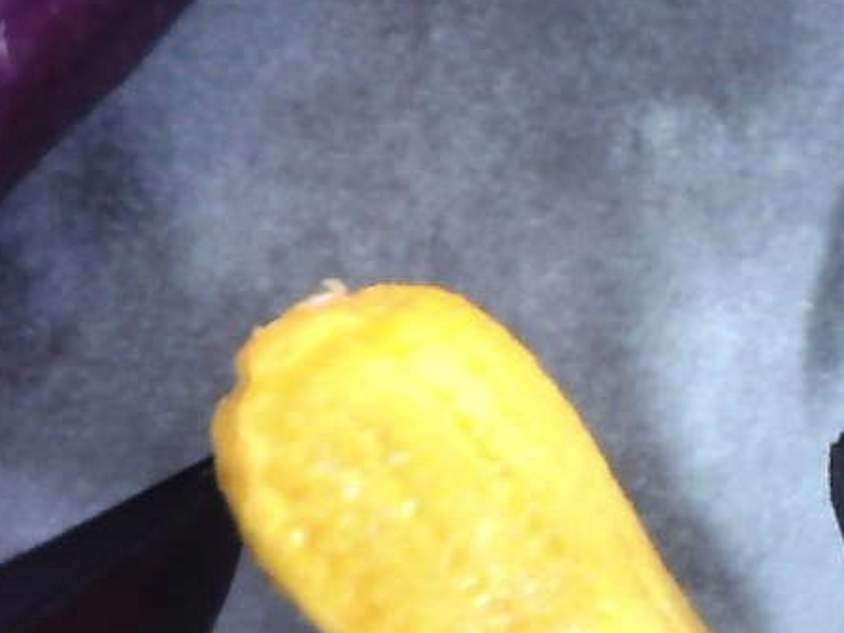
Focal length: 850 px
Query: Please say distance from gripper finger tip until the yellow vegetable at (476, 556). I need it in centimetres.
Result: 2.8 centimetres.
